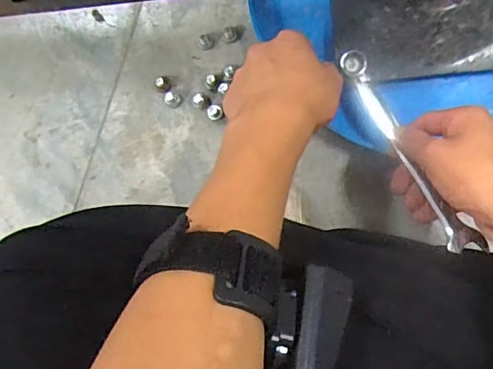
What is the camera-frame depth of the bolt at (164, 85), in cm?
44.3
